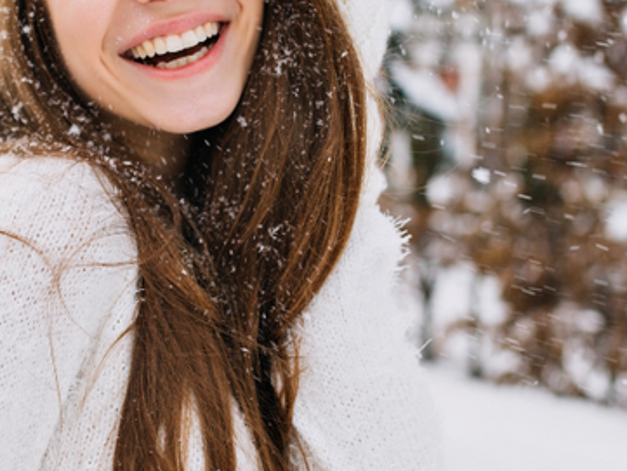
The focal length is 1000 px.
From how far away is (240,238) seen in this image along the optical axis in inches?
46.5

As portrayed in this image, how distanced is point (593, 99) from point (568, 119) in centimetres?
15

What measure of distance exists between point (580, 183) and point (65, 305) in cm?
428

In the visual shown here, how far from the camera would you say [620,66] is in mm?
4682

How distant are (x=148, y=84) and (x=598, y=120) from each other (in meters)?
4.08

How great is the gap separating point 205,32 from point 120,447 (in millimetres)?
462

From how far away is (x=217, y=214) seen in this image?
47.2 inches

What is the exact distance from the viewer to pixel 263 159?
1185mm

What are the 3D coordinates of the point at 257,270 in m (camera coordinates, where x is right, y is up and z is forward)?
(-0.07, -0.04, 1.17)

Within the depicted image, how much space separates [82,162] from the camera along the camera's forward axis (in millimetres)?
1055

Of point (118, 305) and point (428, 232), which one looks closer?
point (118, 305)

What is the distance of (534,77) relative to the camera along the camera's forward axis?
491 cm

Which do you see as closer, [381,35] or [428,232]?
[381,35]

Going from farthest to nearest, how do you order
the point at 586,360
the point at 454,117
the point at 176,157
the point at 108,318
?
the point at 586,360
the point at 454,117
the point at 176,157
the point at 108,318

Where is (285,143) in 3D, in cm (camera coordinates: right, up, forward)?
(-3, 11, 120)

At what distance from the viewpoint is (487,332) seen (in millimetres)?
5514

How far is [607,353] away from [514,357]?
523 mm

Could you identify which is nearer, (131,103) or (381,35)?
(131,103)

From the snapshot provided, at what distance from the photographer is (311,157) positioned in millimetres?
1204

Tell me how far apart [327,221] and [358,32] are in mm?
257

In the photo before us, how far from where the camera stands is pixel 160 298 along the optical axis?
41.6 inches

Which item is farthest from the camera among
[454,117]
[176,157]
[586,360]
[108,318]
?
[586,360]

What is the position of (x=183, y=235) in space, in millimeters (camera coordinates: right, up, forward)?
(-152, 0, 1153)
